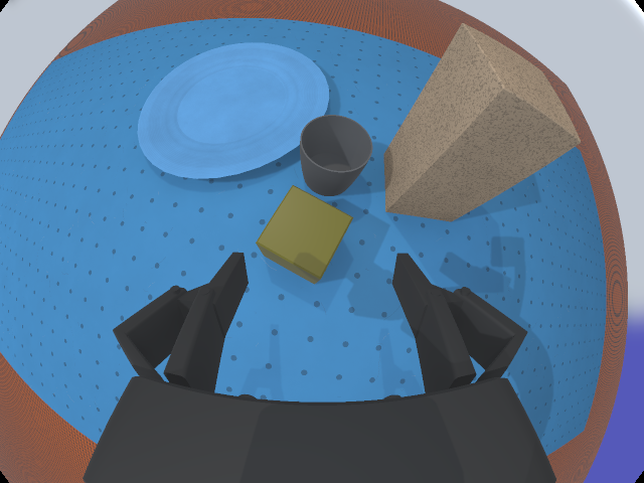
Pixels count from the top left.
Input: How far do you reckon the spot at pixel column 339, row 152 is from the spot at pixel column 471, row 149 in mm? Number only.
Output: 145
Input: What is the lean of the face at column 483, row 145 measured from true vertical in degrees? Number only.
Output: 0
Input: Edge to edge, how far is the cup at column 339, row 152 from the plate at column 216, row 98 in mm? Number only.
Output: 11
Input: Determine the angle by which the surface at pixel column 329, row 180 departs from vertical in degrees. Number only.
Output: 4
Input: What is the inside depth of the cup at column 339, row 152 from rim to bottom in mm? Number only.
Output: 54
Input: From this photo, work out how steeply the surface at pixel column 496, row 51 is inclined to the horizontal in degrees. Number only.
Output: 0
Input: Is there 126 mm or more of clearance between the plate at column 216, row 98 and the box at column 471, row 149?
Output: No
